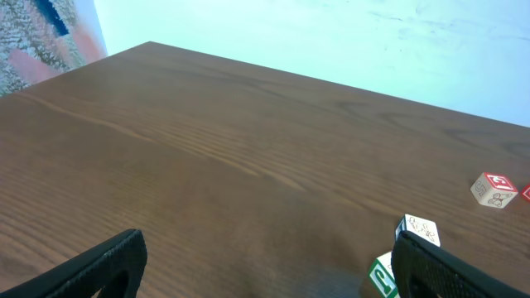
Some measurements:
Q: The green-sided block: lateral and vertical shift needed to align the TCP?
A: Right 4.0 in, then down 5.2 in.
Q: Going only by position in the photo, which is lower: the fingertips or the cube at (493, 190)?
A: The fingertips.
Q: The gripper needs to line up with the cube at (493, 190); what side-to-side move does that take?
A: Right 10.9 in.
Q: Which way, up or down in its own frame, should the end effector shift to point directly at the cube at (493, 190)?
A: Down.
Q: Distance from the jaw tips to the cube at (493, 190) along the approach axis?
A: 7.9 in.
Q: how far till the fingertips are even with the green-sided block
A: 3.6 in.
